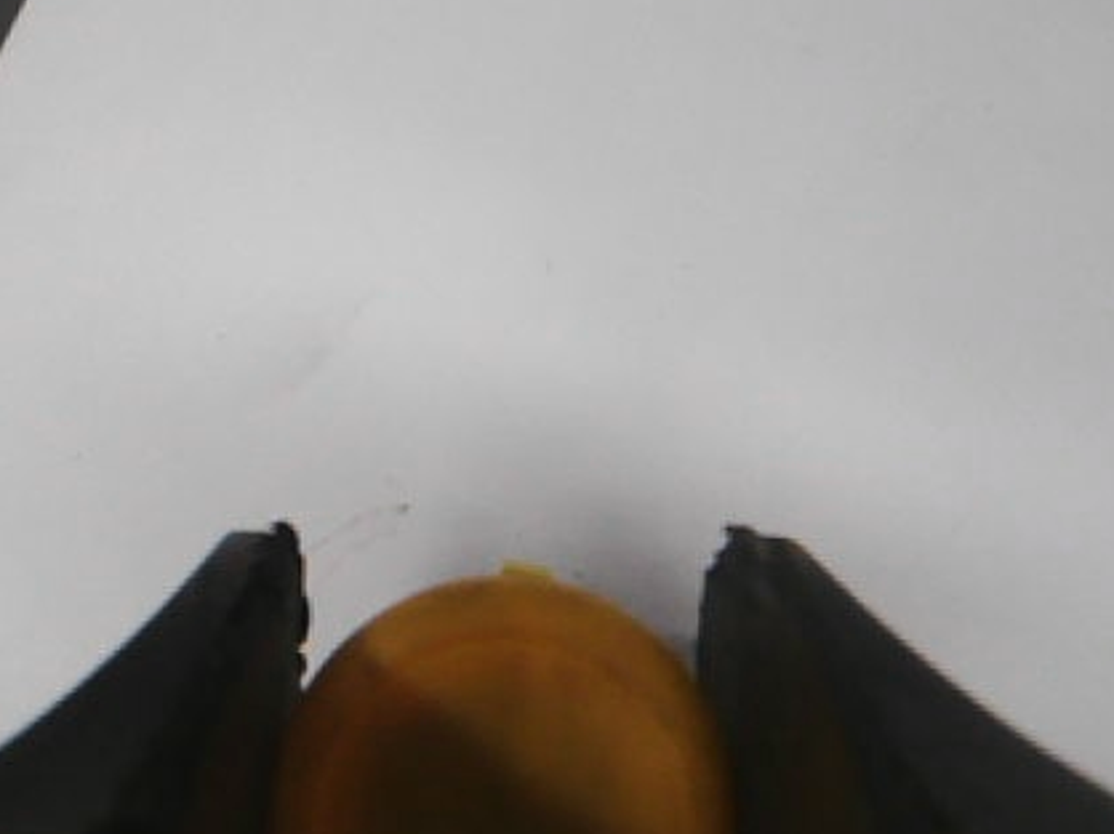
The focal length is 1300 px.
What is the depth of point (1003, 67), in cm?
19.2
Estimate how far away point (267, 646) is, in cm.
11.3
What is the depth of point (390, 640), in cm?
11.2
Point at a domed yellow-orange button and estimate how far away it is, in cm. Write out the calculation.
Pixel: (499, 816)
Endpoints: (278, 796), (726, 796)
Apparent size = 726 − 278 = 448 px
Real size ≈ 3.7 cm
Distance = focal length × real size / apparent size = 1300 × 3.7 / 448 = 10.7 cm
